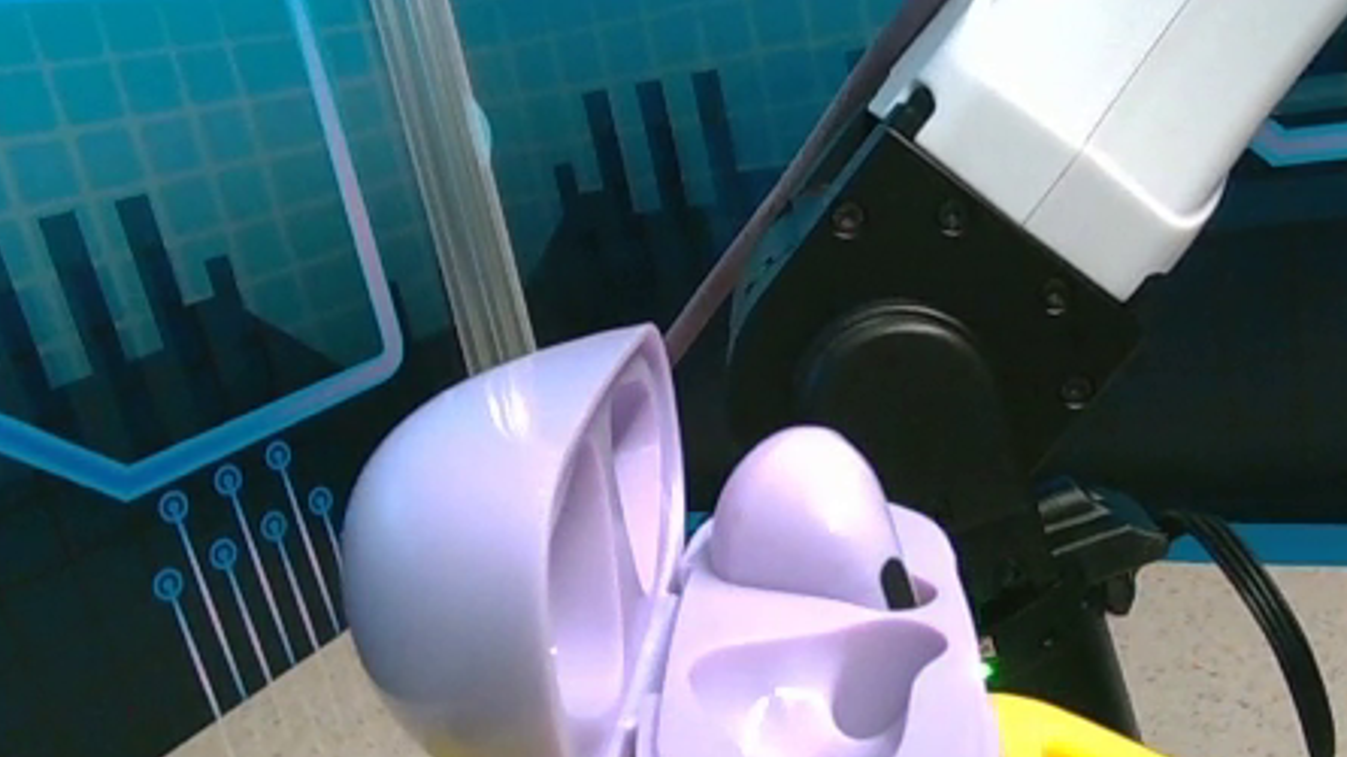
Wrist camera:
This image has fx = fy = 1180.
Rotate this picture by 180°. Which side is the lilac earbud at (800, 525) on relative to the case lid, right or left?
left
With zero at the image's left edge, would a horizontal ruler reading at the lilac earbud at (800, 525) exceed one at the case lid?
yes
